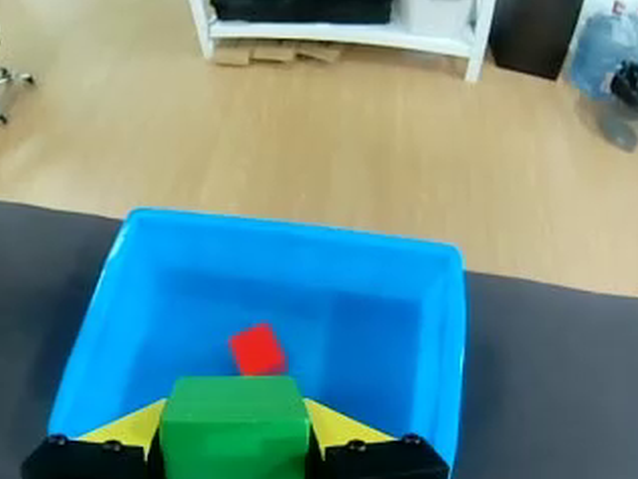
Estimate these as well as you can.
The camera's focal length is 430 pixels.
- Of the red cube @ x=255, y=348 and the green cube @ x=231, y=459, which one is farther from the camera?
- The red cube
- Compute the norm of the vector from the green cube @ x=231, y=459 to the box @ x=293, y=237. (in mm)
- 188 mm
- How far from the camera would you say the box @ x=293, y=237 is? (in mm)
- 268 mm
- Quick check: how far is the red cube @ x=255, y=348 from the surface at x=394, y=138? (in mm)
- 1263 mm
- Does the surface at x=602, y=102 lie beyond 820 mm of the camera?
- Yes
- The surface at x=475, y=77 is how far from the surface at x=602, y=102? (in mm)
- 664 mm
